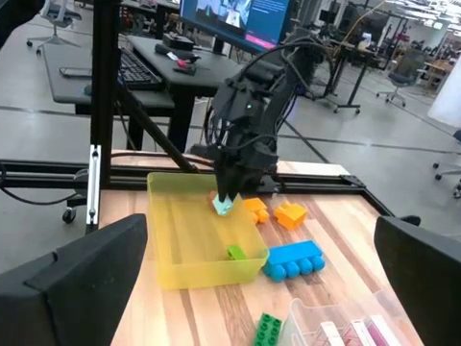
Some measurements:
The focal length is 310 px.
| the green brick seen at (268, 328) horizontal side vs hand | Right. |
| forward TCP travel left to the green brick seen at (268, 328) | 25.5 cm. |
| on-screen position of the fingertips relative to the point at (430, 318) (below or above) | Above. |
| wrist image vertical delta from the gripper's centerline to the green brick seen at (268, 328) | 32.0 cm down. |
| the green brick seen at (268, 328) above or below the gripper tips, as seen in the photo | Below. |
